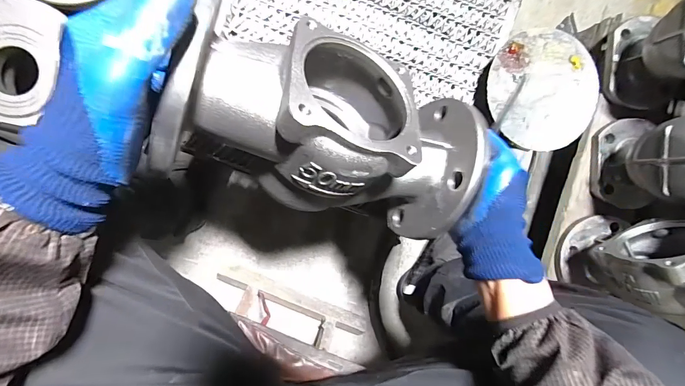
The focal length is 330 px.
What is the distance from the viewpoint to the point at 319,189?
286mm

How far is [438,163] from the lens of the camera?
343mm

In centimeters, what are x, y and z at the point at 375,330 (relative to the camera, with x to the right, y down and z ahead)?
(6.9, 29.5, 71.2)

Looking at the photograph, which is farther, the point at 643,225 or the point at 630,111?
the point at 630,111

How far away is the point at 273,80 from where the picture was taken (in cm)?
24.9

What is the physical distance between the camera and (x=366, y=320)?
0.697 metres

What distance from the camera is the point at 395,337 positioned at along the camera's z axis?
710 mm

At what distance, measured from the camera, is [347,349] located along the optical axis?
0.697m

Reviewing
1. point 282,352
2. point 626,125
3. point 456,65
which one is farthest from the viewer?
point 626,125

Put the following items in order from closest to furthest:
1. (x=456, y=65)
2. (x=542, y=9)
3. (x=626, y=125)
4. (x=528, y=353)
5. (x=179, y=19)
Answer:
(x=179, y=19) < (x=528, y=353) < (x=456, y=65) < (x=626, y=125) < (x=542, y=9)

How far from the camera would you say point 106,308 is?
0.263 meters

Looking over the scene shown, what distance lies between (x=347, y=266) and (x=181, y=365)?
0.432 metres

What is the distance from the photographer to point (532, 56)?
0.464 metres

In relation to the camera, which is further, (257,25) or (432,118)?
(257,25)

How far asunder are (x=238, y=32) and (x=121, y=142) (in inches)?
13.00

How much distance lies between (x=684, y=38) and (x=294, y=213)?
24.99 inches

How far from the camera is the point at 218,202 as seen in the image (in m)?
0.646

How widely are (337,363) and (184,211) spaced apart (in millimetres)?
340

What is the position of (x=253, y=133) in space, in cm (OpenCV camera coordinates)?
(-6.9, -4.6, 25.5)

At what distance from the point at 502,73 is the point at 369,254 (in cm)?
41.1

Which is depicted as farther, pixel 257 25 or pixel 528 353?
pixel 257 25

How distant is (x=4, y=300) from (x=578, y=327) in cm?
38.3

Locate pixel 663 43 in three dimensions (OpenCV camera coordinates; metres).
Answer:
(0.449, -0.209, 0.474)
